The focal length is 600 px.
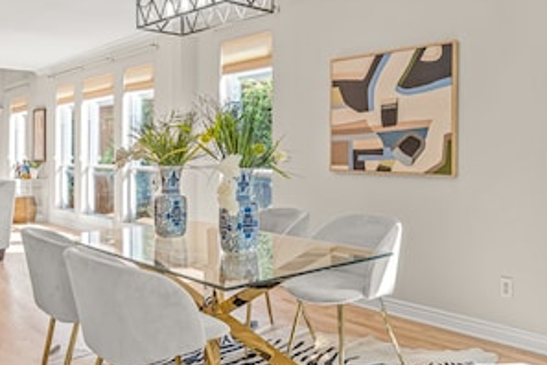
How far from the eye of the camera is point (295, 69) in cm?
488

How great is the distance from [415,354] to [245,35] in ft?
11.0

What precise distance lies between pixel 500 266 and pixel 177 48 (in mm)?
4175

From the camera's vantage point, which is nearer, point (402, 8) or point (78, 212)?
point (402, 8)

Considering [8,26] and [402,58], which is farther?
[8,26]

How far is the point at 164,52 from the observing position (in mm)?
6604

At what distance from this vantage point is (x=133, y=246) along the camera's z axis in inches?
118

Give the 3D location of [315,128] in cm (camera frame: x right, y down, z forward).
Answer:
(34, -43, 470)

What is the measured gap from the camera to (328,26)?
4537 mm

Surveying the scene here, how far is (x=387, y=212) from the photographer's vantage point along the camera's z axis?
4.12 metres

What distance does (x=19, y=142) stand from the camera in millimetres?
11205

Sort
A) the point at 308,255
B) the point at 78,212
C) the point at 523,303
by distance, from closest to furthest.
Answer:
1. the point at 308,255
2. the point at 523,303
3. the point at 78,212

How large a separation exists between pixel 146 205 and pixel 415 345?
15.2ft

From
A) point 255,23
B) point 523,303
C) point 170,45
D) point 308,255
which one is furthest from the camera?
point 170,45

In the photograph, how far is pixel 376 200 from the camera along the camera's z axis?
165 inches

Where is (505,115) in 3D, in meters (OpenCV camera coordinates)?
(1.34, -0.39, 3.32)

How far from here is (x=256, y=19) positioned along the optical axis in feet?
17.6

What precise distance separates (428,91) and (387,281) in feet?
4.61

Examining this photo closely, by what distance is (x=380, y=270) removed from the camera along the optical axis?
113 inches

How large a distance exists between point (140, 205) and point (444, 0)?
486cm

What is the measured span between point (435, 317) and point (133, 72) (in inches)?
194

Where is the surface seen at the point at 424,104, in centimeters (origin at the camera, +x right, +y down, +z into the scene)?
(98, -50, 377)
